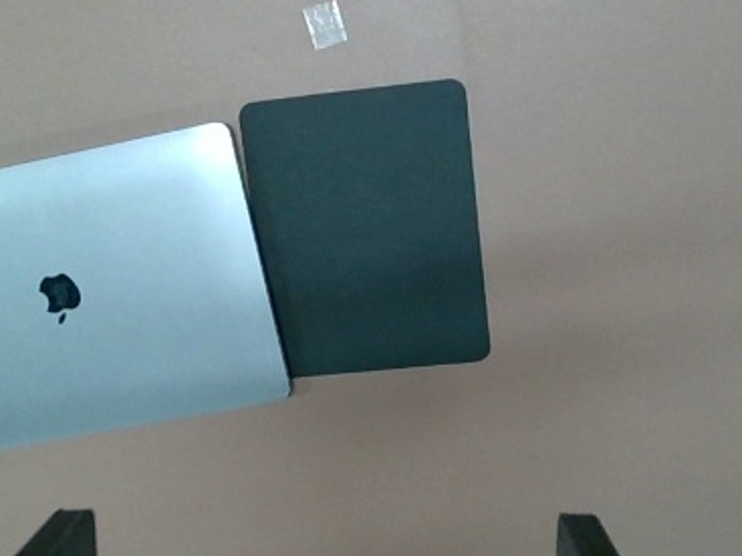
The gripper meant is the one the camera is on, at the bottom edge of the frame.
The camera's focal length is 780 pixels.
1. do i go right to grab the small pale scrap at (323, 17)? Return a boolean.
False
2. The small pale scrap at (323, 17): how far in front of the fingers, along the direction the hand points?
39.9 centimeters ahead.
